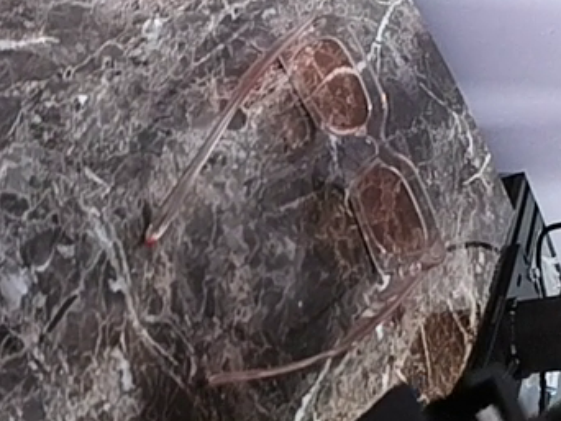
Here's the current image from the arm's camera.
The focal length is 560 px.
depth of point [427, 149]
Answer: About 41.1 cm.
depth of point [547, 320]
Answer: About 40.7 cm.
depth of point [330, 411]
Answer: About 26.4 cm.
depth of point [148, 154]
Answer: About 22.1 cm.
